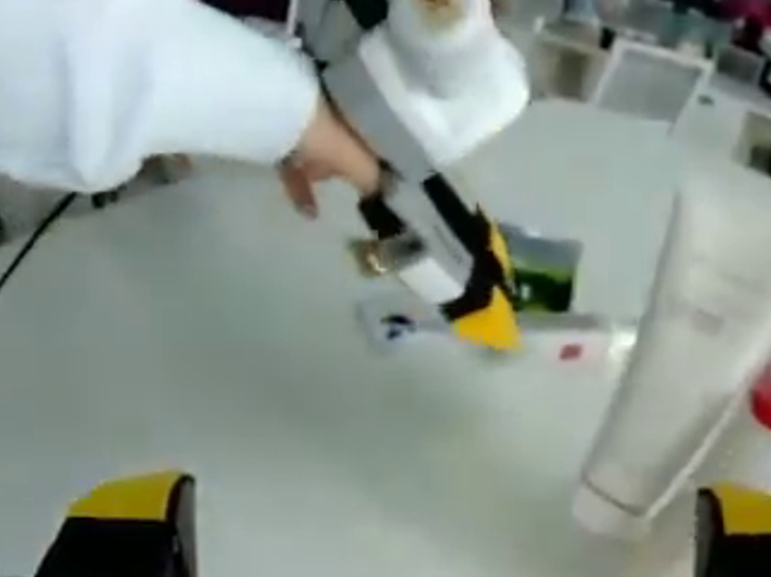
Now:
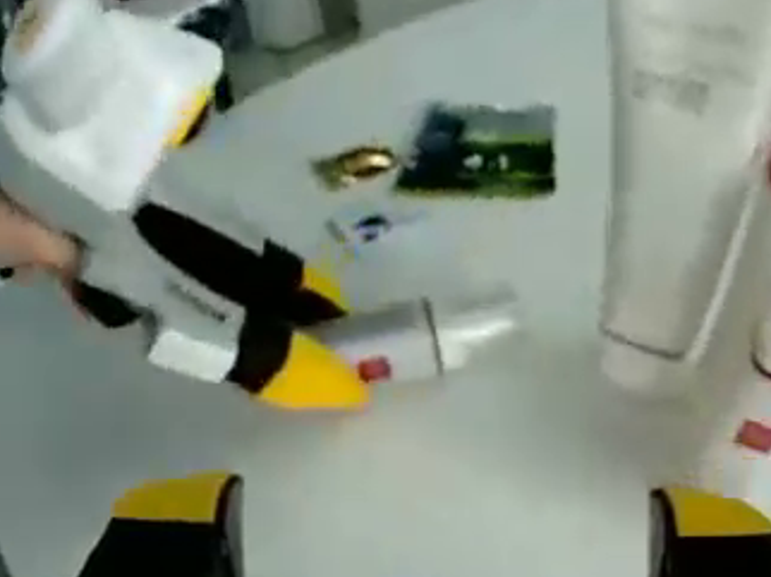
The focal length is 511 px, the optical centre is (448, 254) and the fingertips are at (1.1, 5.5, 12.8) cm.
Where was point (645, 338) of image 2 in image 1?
[616, 493]
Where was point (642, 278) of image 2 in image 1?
[627, 450]
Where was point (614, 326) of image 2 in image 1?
[593, 478]
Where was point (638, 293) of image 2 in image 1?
[620, 459]
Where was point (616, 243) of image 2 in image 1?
[614, 417]
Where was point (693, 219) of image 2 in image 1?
[681, 413]
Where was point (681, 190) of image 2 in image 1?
[678, 391]
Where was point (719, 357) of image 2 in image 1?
[670, 525]
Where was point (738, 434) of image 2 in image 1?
out of view
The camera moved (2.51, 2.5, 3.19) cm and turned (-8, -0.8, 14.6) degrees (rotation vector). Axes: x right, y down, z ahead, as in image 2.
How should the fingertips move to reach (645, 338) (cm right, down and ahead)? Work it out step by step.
In image 1: (616, 493)
Lens distortion: too large to triangulate
Depth ~ 19.2 cm
Right of the camera ~ 7.9 cm
Down from the camera ~ 3.4 cm
Offset = (right, down, depth) - fingertips = (7.9, 3.4, 19.2) - (1.1, 5.5, 12.8) = (6.8, -2.1, 6.4) cm
Between the fingers? no
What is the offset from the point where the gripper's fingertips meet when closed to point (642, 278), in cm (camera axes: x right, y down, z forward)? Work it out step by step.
In image 1: (627, 450)
Lens distortion: too large to triangulate
Depth ~ 17.6 cm
Right of the camera ~ 7.0 cm
Down from the camera ~ 0.9 cm
Offset = (right, down, depth) - fingertips = (7.0, 0.9, 17.6) - (1.1, 5.5, 12.8) = (5.9, -4.6, 4.8) cm
Between the fingers? no
